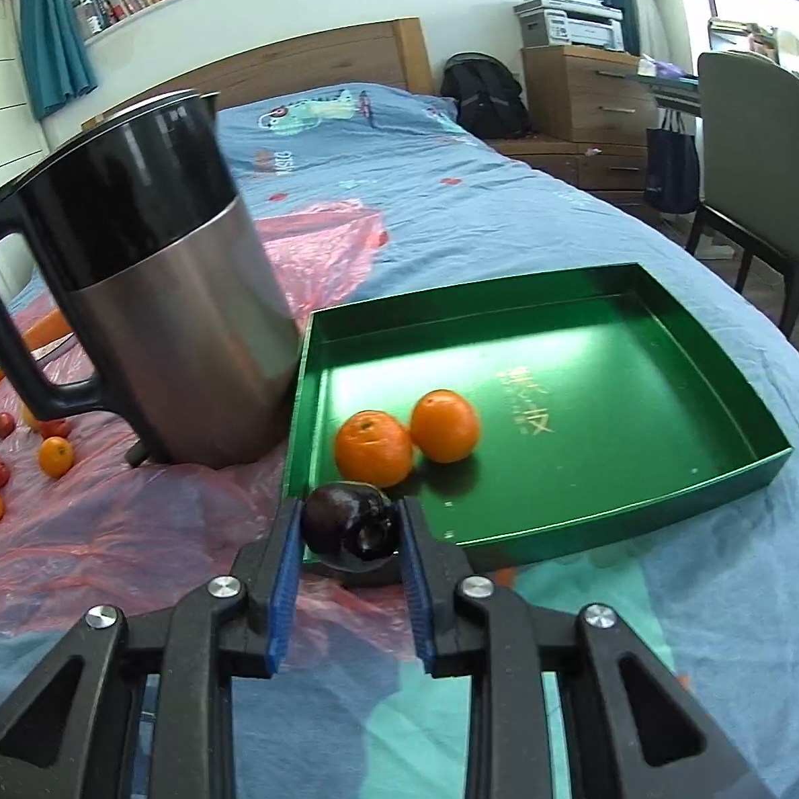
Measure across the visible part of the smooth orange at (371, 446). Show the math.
True size ≈ 4.3 cm
Edge pixels: (335, 438), (412, 457)
Size in pixels = √((412 - 335)² + (457 - 438)²) = 79 px
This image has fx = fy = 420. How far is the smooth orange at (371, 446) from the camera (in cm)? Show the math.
Distance = focal length × true size / size in pixels = 420 × 4.3 / 79 = 22.9 cm
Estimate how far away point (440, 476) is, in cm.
23.2
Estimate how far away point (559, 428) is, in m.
0.23
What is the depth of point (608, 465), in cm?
20.4
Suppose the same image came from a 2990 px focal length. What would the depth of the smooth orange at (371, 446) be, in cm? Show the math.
Distance = focal length × true size / size in pixels = 2990 × 4.3 / 79 = 162.7 cm
